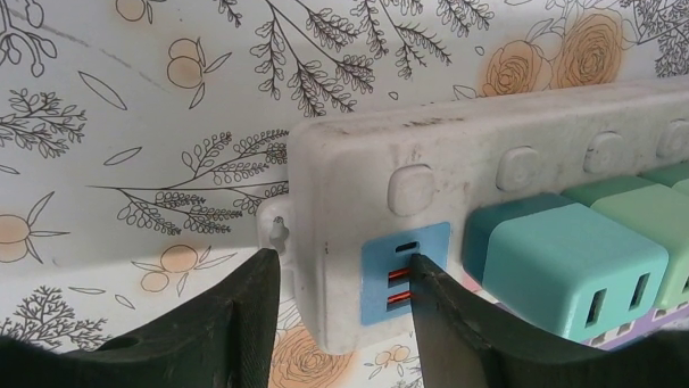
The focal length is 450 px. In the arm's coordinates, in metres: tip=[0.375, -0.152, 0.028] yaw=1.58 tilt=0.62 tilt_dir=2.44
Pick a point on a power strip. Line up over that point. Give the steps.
Power strip: pixel (355, 164)
Going straight down, the gripper lands at: (342, 260)
Gap right in the picture: about -0.001 m
Gap up in the picture: about 0.037 m
Picture right, in the arm's axes = (cos(yaw), sin(yaw)) = (cos(1.58), sin(1.58)) = (-0.009, 1.000)
Picture up, in the arm's axes = (-sin(yaw), cos(yaw)) = (-1.000, -0.009)
Move = gap right * picture right + gap up * picture up = -0.001 * (-0.009, 1.000) + 0.037 * (-1.000, -0.009) = (-0.037, -0.001) m
Goal = tip + move = (0.375, -0.152) + (-0.037, -0.001) = (0.338, -0.153) m
Length of the move = sqrt((-0.037)^2 + (-0.001)^2) = 0.037 m
Already lined up (within 0.02 m)? 0.037 >= 0.02, so no
